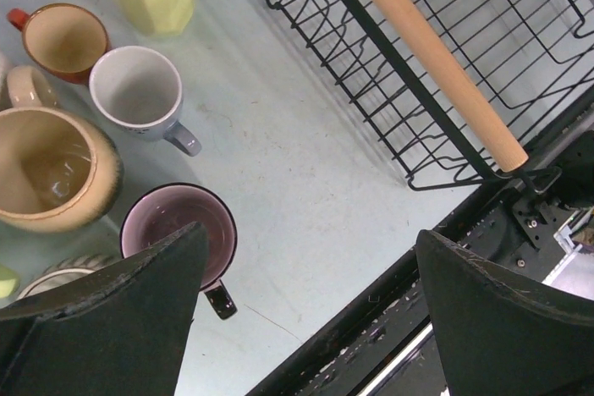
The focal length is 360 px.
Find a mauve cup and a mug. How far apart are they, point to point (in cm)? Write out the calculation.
Mauve cup: pixel (176, 205), depth ≈ 30.5 cm
Mug: pixel (136, 83), depth ≈ 33.3 cm
Gap across the image ≈ 12.1 cm
Depth gap = 33.3 - 30.5 = 2.8 cm
Straight-line distance = √(gap across the image² + depth gap²) = √(12.1² + 2.8²) = 12.4 cm
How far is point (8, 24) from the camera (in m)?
0.35
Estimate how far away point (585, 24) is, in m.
0.55
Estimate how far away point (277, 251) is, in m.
0.39
